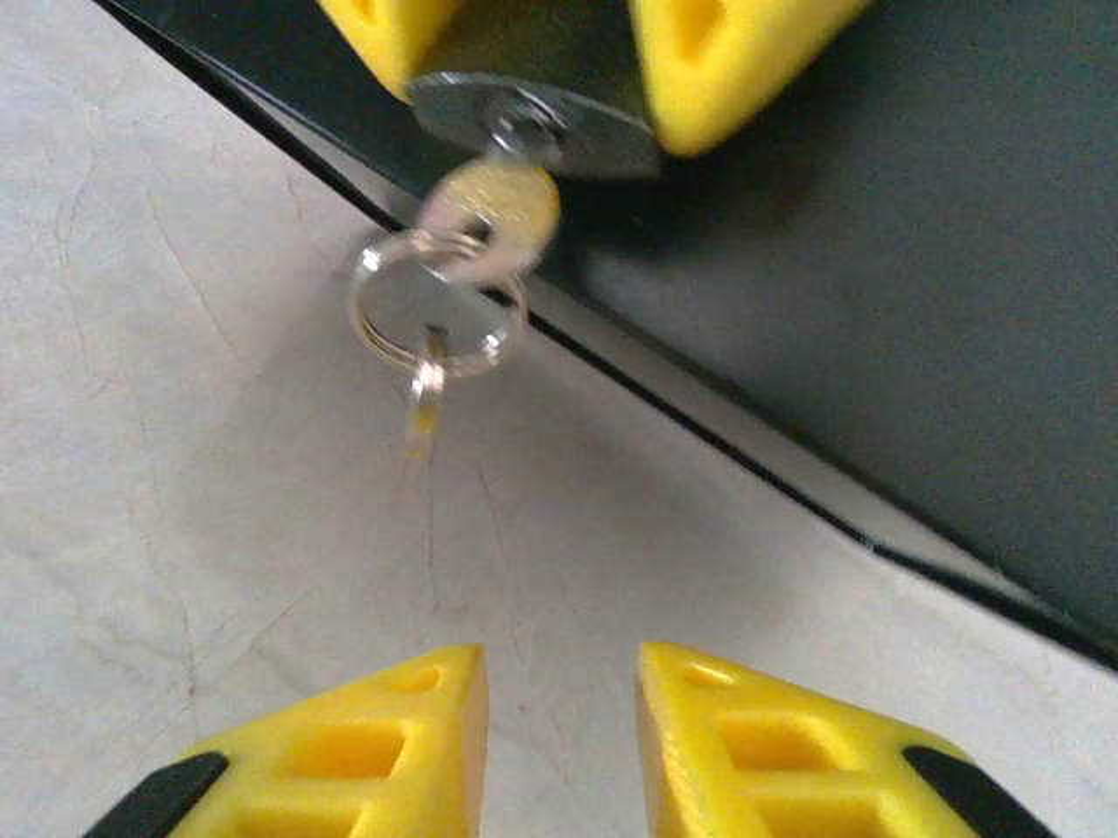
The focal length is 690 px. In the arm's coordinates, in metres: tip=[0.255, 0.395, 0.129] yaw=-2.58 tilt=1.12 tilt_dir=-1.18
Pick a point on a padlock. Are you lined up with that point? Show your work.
Padlock: at (526, 96)
Where the gripper would land if lowered vertically: (417, 798)
Offset right in the picture: about -0.022 m (measured in the arm's xy plane; from this camera angle, the point appears right of the landing spot)
Offset up in the picture: about 0.044 m
Picture right, in the arm's axes = (cos(yaw), sin(yaw)) = (cos(-2.58), sin(-2.58)) = (-0.846, -0.533)
Picture up, in the arm's axes = (-sin(yaw), cos(yaw)) = (0.533, -0.846)
Move = offset right * picture right + offset up * picture up = -0.022 * (-0.846, -0.533) + 0.044 * (0.533, -0.846) = (0.042, -0.025) m
Target = tip + move = (0.255, 0.395) + (0.042, -0.025) = (0.297, 0.370) m
Length of the move = sqrt(0.042^2 + (-0.025)^2) = 0.049 m
Lined up (within 0.02 m)? 0.049 >= 0.02, so no
